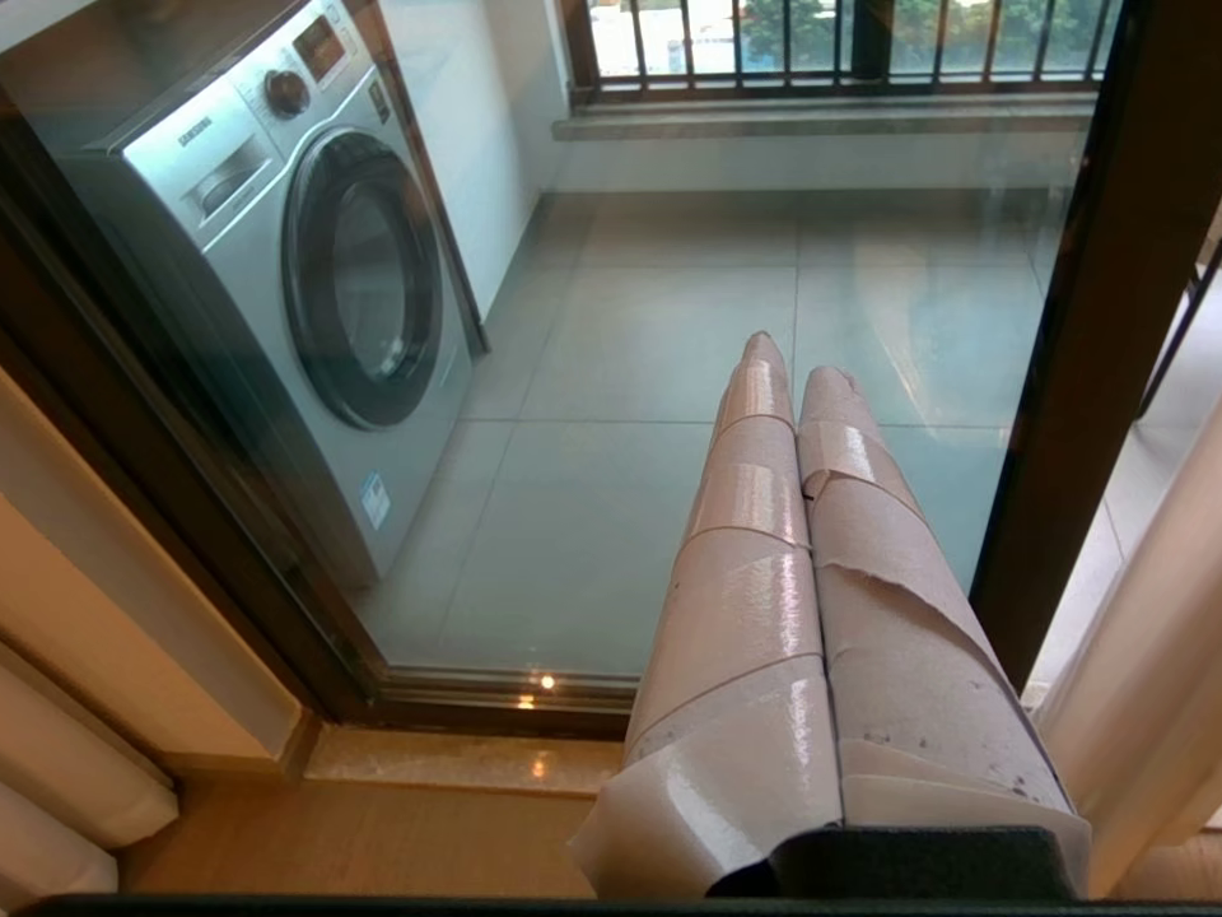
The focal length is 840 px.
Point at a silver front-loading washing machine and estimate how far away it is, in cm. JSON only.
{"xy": [248, 186], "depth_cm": 66.8}
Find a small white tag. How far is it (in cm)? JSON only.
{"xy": [373, 494], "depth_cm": 94.5}
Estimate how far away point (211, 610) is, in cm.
104.2
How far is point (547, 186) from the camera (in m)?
0.64
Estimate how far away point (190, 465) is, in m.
0.83
